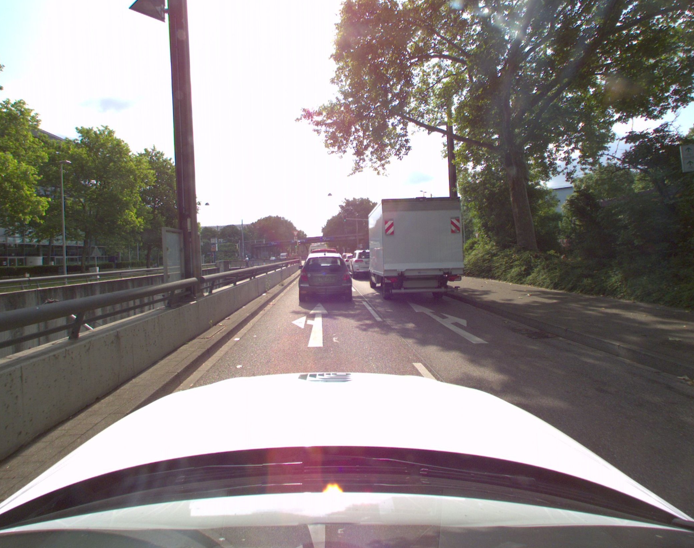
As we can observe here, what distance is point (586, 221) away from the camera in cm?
1084

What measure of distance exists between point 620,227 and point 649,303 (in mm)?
2471

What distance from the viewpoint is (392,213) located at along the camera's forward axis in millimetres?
9893

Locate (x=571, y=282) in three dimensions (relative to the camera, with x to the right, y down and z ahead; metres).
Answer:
(6.62, 0.20, 10.26)

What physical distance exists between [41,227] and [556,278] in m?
37.0

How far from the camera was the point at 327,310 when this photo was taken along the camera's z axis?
28.6 feet

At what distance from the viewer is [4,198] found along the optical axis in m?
19.7

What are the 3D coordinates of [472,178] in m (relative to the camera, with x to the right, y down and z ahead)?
(6.65, -5.10, 17.58)

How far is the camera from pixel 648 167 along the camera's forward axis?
936 centimetres

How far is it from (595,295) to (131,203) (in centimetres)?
3604

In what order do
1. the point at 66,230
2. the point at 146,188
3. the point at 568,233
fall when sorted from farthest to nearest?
the point at 146,188, the point at 66,230, the point at 568,233

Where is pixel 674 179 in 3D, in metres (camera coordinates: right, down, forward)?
(7.21, -2.10, 7.67)

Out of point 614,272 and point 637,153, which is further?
point 614,272

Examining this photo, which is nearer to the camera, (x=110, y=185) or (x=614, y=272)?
(x=614, y=272)

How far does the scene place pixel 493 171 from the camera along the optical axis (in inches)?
690

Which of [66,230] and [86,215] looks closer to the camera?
[66,230]

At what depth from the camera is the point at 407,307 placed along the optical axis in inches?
368

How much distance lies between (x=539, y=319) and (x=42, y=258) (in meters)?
65.1

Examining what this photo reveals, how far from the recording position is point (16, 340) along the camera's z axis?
31.9ft

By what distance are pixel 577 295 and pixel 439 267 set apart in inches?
142

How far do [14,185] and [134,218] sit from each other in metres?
13.9

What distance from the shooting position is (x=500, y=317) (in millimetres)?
7883

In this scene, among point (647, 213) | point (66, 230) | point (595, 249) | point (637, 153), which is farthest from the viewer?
point (66, 230)
